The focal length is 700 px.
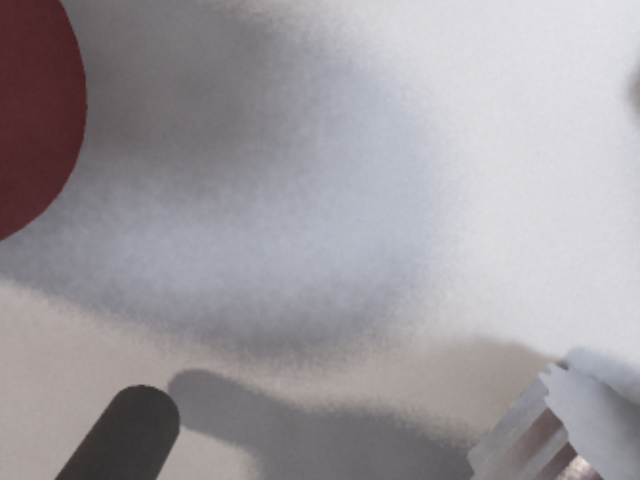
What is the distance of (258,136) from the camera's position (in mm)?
102

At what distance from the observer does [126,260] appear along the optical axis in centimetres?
11.0

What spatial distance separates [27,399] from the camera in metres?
0.119

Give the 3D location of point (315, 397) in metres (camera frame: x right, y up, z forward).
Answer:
(-0.001, -0.026, 0.114)

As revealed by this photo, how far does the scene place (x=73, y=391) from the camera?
0.118 meters

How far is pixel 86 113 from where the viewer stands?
0.103 m

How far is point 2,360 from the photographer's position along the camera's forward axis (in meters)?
0.118

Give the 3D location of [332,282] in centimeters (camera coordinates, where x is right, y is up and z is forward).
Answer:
(0.2, -0.7, 10.8)

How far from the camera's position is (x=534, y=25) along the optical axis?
94mm

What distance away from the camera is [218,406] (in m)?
0.117

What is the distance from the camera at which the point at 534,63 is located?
0.095 meters
